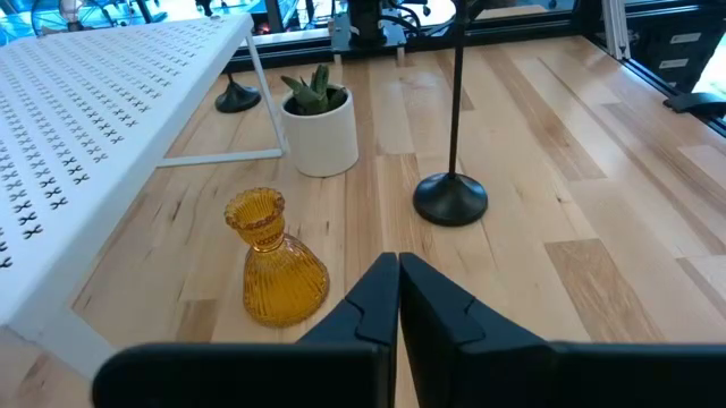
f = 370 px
the black thin-stemmed candle stick holder at (x=449, y=194) lateral displacement from the fingertips (cm; count right as positive):
6.7
remaining stroke from the jaw tips to the black thin-stemmed candle stick holder at (x=449, y=194) (cm):
23.0
